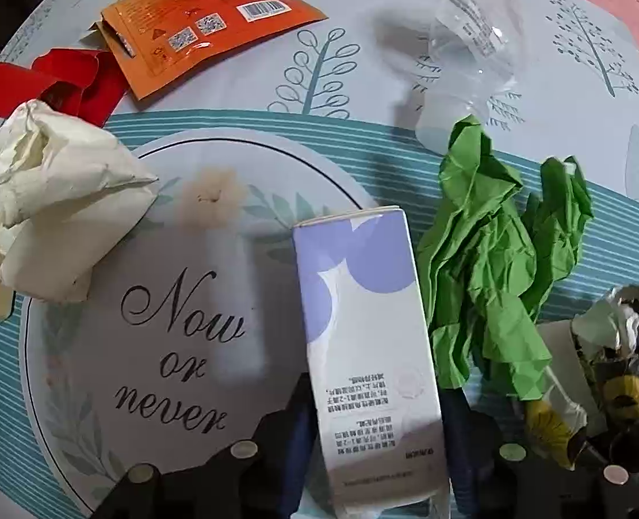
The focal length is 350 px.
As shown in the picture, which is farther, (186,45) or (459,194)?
(186,45)

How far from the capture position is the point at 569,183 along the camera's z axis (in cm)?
9.5

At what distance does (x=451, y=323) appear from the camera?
0.316ft

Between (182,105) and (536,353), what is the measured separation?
18.4 centimetres

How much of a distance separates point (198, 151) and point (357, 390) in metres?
0.122

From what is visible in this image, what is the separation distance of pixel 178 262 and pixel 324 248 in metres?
0.069

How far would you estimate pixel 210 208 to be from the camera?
14.2 centimetres

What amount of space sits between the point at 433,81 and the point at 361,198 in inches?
3.14

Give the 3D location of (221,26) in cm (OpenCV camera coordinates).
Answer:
(-5.5, -12.1, 15.0)

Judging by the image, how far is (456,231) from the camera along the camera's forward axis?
3.84 inches

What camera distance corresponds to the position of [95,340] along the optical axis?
5.12 inches

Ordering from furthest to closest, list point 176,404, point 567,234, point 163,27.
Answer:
point 163,27
point 176,404
point 567,234

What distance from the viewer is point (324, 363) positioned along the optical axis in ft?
0.310

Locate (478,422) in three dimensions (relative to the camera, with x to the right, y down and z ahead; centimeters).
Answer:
(4.2, 4.4, 8.1)

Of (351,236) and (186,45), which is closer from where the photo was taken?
(351,236)

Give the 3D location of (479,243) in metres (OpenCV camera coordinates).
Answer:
(0.045, -0.005, 0.094)

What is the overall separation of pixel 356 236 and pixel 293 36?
139 millimetres

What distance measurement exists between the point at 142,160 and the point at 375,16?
150 millimetres

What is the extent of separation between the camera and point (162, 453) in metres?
0.117

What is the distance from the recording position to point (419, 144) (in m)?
0.147

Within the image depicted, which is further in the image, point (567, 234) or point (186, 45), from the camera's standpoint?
point (186, 45)

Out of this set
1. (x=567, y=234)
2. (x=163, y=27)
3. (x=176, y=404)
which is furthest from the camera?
(x=163, y=27)

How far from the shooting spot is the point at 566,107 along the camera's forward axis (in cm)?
15.4
